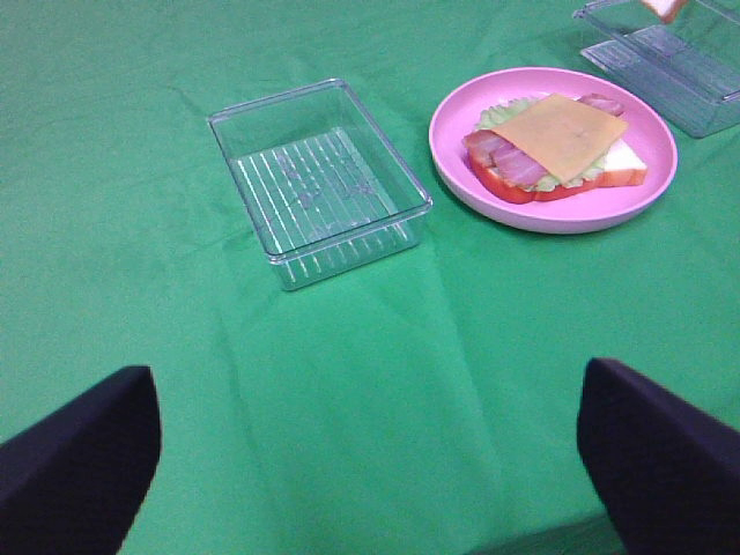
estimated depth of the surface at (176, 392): 39.1 centimeters.
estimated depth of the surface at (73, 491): 8.8 centimeters.
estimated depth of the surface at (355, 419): 37.4 centimeters.
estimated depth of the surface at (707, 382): 38.3 centimeters.
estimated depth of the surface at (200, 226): 49.0 centimeters.
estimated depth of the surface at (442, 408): 37.7 centimeters.
